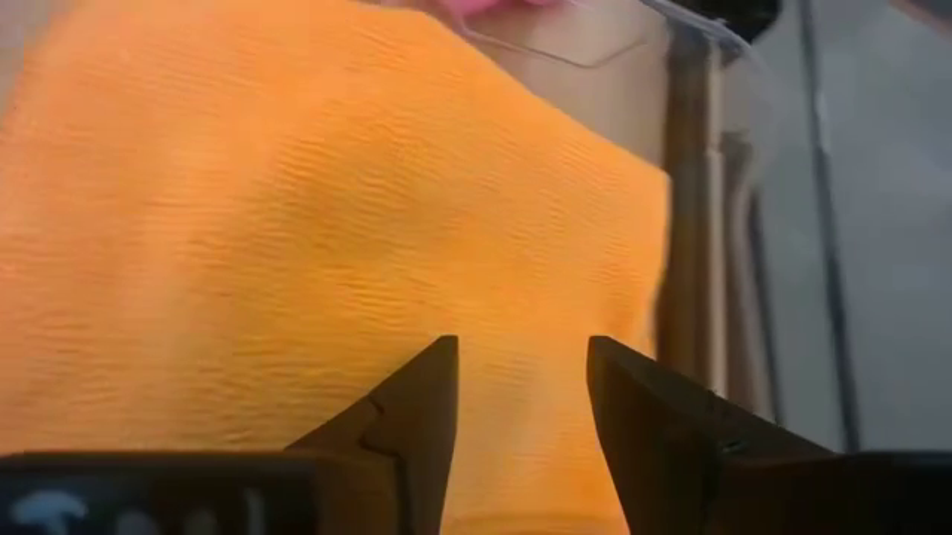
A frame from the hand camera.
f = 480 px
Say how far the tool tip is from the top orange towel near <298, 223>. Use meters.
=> approx 0.059 meters
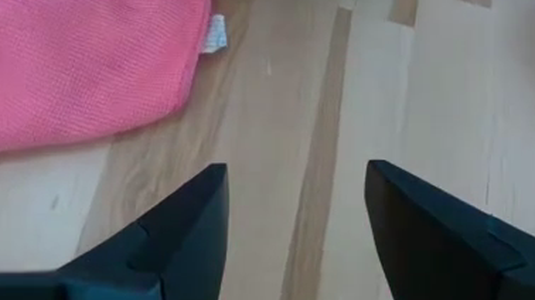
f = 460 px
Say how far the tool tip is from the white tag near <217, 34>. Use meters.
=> approx 0.131 meters
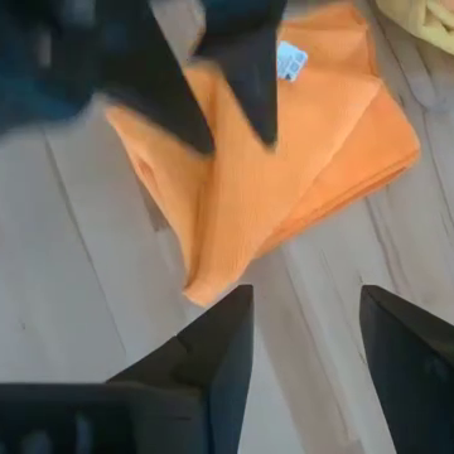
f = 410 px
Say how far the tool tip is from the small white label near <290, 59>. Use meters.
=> approx 0.211 meters
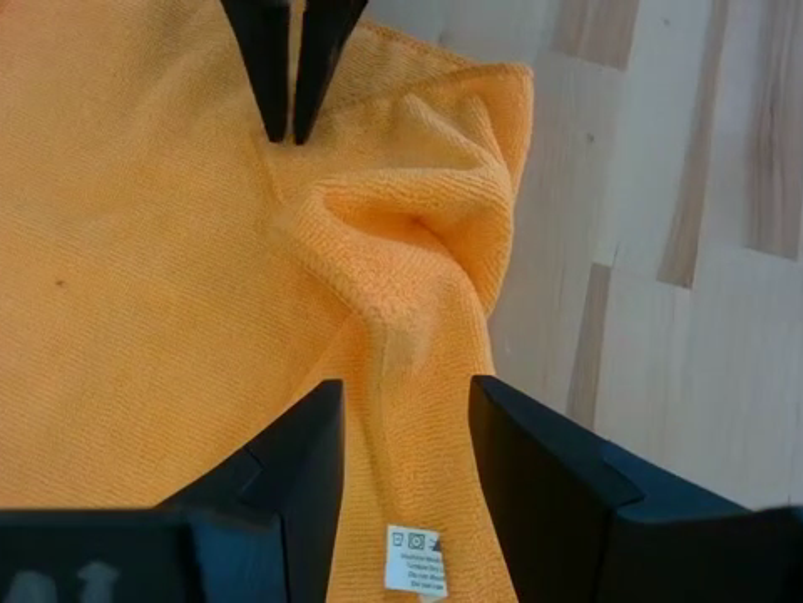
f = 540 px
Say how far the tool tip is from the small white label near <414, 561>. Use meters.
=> approx 0.112 meters
